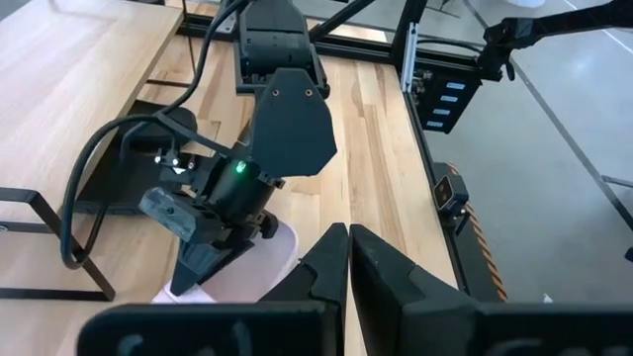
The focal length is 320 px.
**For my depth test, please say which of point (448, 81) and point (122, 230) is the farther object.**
point (448, 81)

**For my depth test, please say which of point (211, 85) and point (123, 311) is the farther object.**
point (211, 85)

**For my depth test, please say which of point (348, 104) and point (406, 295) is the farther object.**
point (348, 104)

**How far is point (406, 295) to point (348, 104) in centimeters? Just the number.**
65.4

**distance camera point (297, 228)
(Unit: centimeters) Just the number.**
45.5

